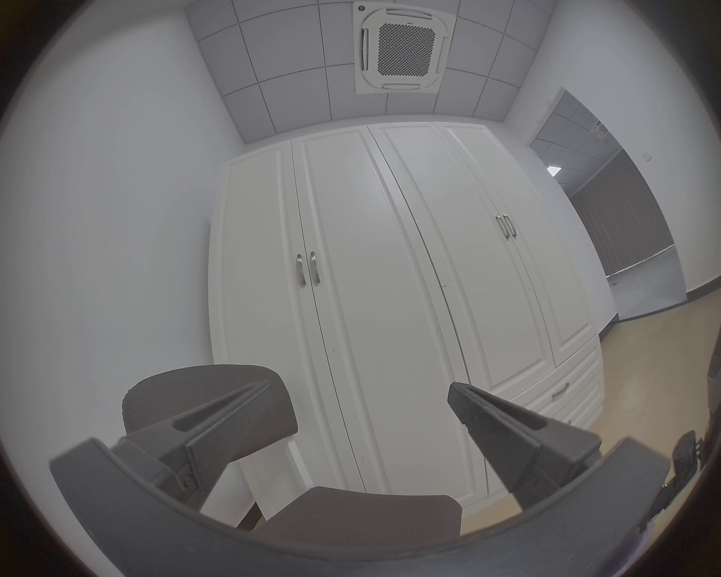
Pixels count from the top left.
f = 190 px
what depth is point (228, 168) at
Answer in centimetres.
=> 76.7
Which of these two is further from the camera: point (268, 153), point (260, 337)?
=> point (268, 153)
Report the depth value at point (277, 142). Answer in centimetres.
=> 153.6
Give me the range from the camera to point (213, 196). Answer in centimetres.
=> 99.2
Is it more than 100 centimetres from the camera to point (308, 290)?
=> no
Tell me the distance from the viewpoint to point (321, 311). Answer in centimetres.
=> 58.1
Between point (321, 311) and point (268, 153), how far is it (centimetres)?
=> 82.7
